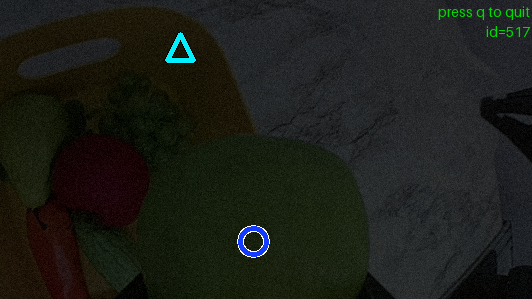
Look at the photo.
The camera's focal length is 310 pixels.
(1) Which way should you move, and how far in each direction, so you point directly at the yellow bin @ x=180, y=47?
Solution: 5.5 centimetres left; 4.6 centimetres up.
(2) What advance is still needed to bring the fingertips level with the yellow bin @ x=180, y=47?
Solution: 17.3 centimetres.
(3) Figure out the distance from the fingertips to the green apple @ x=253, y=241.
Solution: 3.5 centimetres.
